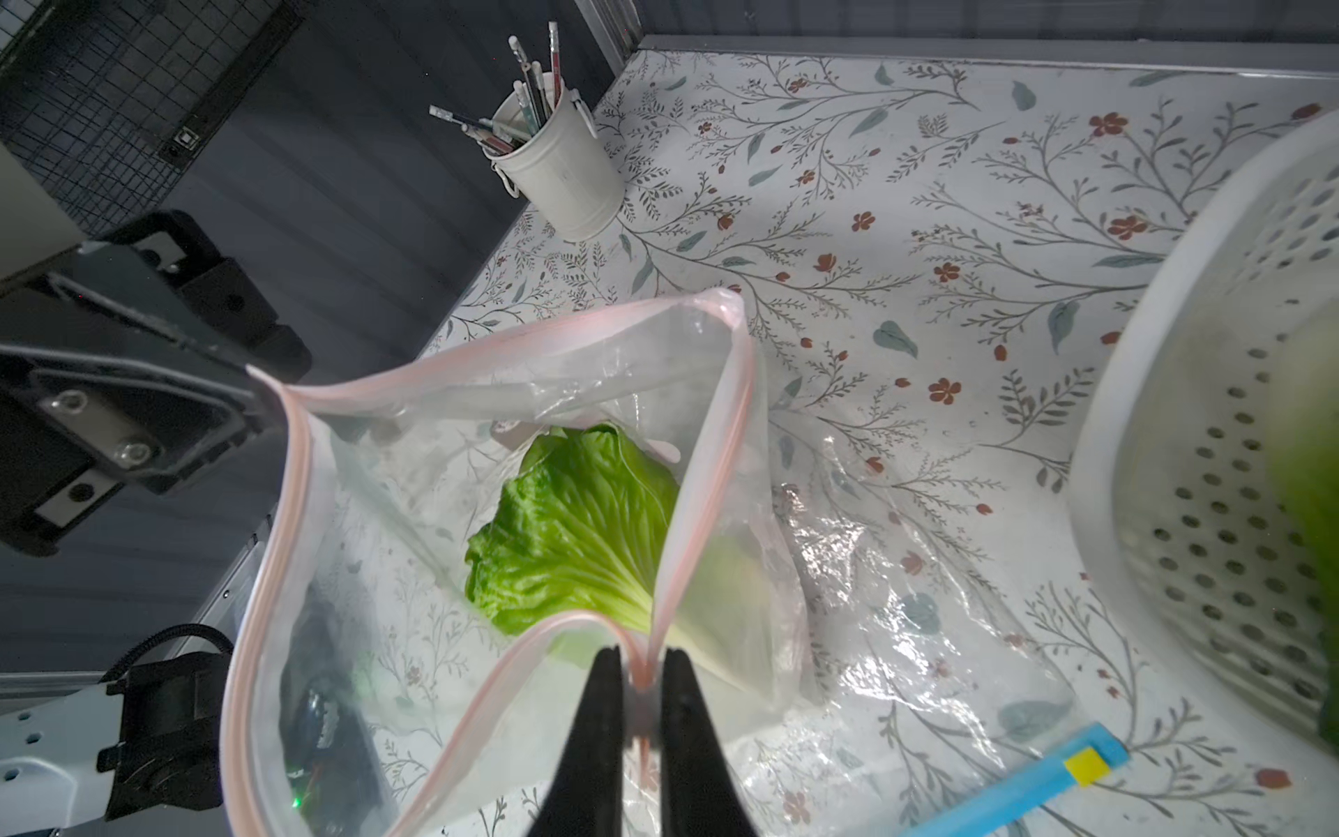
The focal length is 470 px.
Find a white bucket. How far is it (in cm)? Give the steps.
Position in the image: (565, 172)
Endpoints: (535, 134), (615, 216)
Apparent size = √((615 − 535)² + (216 − 134)²) = 115 px
True size ≈ 10.8 cm
Depth = focal length × true size ÷ apparent size = 470 × 10.8 ÷ 115 = 44.1 cm
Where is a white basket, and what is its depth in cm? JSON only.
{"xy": [1197, 559], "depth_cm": 21.1}
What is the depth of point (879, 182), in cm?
36.4
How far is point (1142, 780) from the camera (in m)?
0.200
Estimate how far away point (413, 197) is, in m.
0.564
